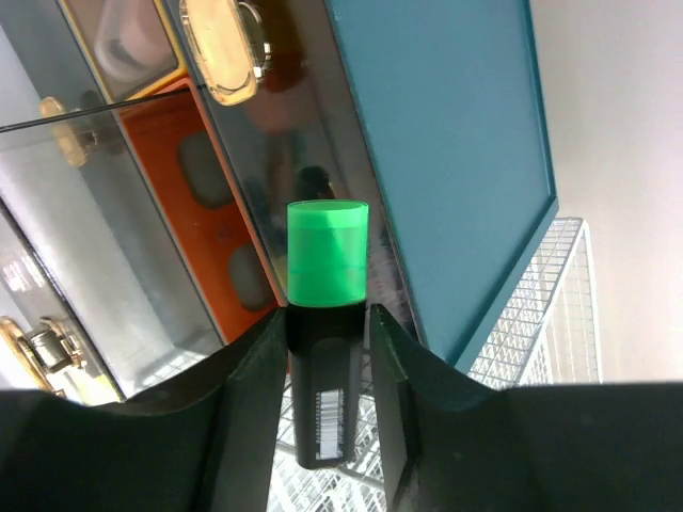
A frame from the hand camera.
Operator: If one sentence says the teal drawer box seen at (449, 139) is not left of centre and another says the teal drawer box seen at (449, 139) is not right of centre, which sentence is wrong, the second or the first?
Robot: The second.
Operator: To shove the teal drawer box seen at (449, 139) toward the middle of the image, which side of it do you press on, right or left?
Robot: Right.
